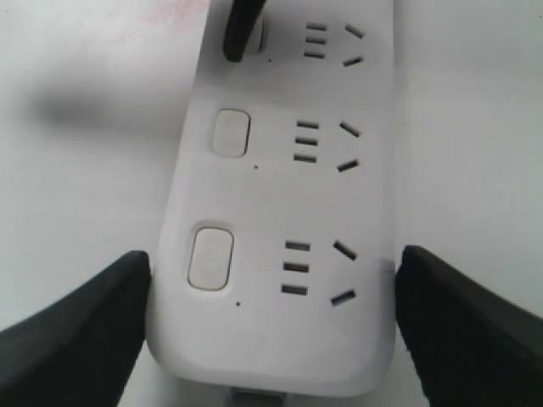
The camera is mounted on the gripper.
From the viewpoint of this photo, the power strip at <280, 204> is 119 mm away.
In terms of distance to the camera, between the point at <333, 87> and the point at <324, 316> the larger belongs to the point at <333, 87>.
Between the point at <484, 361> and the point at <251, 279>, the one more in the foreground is the point at <484, 361>.
